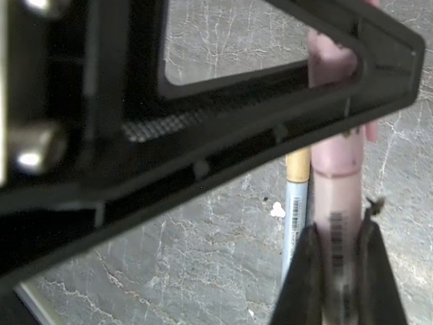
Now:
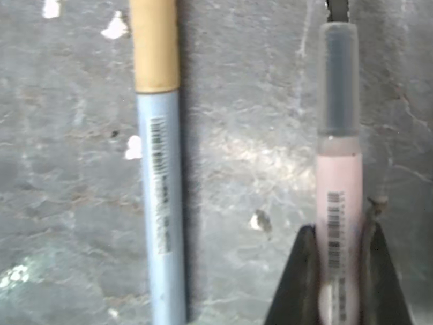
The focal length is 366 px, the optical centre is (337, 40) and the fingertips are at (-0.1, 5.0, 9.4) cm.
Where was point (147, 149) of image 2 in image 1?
[289, 214]
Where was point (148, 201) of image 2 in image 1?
[286, 246]
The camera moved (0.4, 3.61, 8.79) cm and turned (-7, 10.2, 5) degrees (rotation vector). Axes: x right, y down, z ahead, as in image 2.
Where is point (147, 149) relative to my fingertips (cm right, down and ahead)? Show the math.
In image 1: (289, 214)
Lens distortion: small
With the camera's turn undone = (289, 214) rotated by (7, -10.2, -5) degrees = (238, 173)
Disparity in x = 238 - 147 = 91 px
Pixels from centre = 238 - 337 = -99 px
Depth = (focal length * move right - pixels from centre * move ahead) / disparity = (366 * 0.4 - (-99) * 8.79) / 91 = (146.4 - (-870.21)) / 91 = 1016.61 / 91 = 11.2 cm
Right of the camera ≈ -5.8 cm
Down from the camera ≈ 3.1 cm
Offset = (right, down, depth) - fingertips = (-5.8, 3.1, 11.2) - (-0.1, 5.0, 9.4) = (-5.7, -1.9, 1.8) cm
Would closing now pinch that exact spot? no
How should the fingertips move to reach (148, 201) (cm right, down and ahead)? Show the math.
In image 1: (286, 246)
Lens distortion: small
With the camera's turn undone = (286, 246) rotated by (7, -10.2, -5) degrees = (239, 203)
Disparity in x = 239 - 148 = 91 px
Pixels from centre = 239 - 337 = -98 px
Depth = (focal length * move right - pixels from centre * move ahead) / disparity = (366 * 0.4 - (-98) * 8.79) / 91 = (146.4 - (-861.42)) / 91 = 1007.82 / 91 = 11.1 cm
Right of the camera ≈ -5.8 cm
Down from the camera ≈ 4.6 cm
Offset = (right, down, depth) - fingertips = (-5.8, 4.6, 11.1) - (-0.1, 5.0, 9.4) = (-5.7, -0.4, 1.7) cm
Would closing now pinch that exact spot? no
